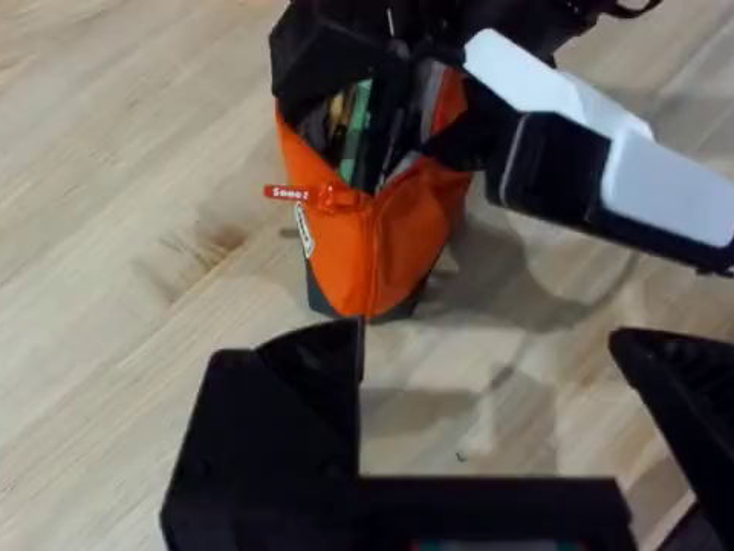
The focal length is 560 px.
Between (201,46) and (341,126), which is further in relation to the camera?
(201,46)

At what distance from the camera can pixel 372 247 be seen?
13.28 inches

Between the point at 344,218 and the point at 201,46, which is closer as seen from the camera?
the point at 344,218

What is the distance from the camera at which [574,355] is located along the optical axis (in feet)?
1.359

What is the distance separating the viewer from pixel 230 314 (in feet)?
1.328

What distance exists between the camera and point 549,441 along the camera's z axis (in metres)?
0.397

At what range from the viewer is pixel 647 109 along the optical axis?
0.473 metres

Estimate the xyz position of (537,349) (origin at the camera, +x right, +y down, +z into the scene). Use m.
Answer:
(0.127, 0.055, 0.414)

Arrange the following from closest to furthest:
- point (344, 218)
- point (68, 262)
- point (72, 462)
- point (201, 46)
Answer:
point (344, 218)
point (72, 462)
point (68, 262)
point (201, 46)

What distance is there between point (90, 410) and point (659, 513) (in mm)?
402

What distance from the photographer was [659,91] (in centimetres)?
47.9

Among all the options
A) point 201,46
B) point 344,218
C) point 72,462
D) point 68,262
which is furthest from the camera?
point 201,46

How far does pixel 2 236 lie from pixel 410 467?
1.119ft

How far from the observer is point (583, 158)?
16.6 cm

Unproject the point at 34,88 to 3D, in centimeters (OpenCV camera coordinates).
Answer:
(-26.3, -14.8, 44.2)

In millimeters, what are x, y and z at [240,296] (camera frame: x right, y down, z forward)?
(-93, 15, 409)

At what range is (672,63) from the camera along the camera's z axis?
1.597 feet

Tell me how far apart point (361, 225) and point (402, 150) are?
0.211 feet

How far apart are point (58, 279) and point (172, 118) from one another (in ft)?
0.491

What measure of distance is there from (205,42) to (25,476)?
0.352 m

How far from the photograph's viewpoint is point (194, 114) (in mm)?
445

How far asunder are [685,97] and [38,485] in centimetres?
58.1
